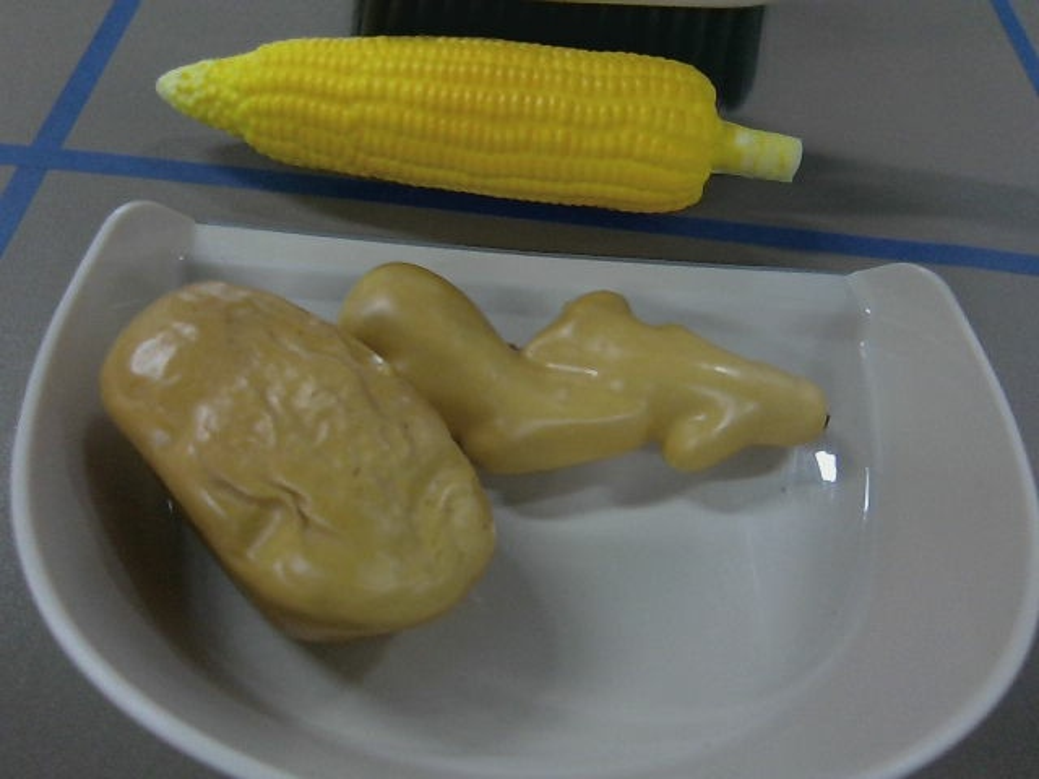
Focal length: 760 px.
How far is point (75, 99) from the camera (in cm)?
27.1
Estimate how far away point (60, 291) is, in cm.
22.7
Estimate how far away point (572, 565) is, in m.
0.20
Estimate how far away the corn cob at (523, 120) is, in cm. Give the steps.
Actual size: about 20.9 cm
Edges: (158, 82), (799, 150)
Size in pixels = sqrt((799 - 158)^2 + (150 - 82)^2) = 645 px
Depth = focal length * actual size / size in pixels = 760 * 20.9 / 645 = 24.6 cm
